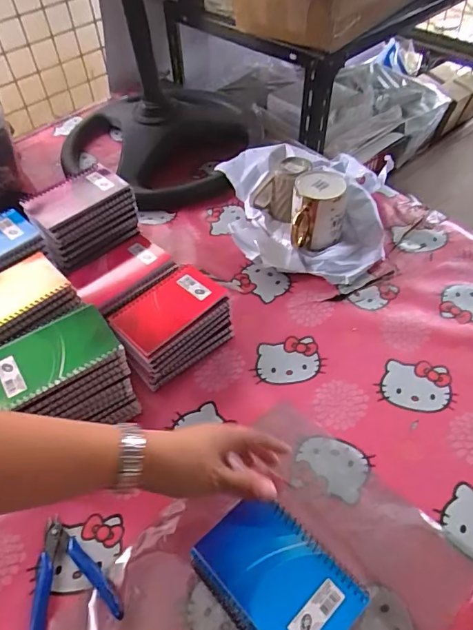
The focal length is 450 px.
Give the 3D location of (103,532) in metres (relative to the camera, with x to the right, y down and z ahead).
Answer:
(-0.137, 0.225, 0.470)

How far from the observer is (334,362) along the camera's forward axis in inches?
23.17

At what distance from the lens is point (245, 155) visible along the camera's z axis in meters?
0.851

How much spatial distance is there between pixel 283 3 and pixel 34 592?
3.089ft

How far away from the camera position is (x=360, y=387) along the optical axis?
563 millimetres

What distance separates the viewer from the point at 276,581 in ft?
1.266

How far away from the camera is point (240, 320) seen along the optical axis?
638 millimetres

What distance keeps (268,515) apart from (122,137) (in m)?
0.796

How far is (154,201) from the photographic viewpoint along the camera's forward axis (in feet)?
2.632

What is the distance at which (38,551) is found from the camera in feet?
1.512

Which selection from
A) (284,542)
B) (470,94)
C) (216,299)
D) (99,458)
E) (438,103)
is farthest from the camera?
(470,94)

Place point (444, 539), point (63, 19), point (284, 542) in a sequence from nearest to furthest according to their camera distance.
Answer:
point (284, 542), point (444, 539), point (63, 19)

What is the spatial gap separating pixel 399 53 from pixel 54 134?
1128 mm

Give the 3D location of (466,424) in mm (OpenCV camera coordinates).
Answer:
(263, 126, 520)

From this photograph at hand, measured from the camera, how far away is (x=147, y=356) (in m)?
0.529

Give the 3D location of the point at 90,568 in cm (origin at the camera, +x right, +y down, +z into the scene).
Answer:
(-14.4, 25.0, 44.8)

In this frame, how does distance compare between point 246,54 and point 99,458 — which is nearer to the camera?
point 99,458

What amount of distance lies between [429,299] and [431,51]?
1235 mm

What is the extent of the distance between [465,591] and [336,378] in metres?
0.249

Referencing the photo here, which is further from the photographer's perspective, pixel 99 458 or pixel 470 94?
pixel 470 94

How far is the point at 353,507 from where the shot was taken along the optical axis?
46.9 cm

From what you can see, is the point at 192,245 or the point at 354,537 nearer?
the point at 354,537

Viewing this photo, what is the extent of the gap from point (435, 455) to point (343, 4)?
0.707m
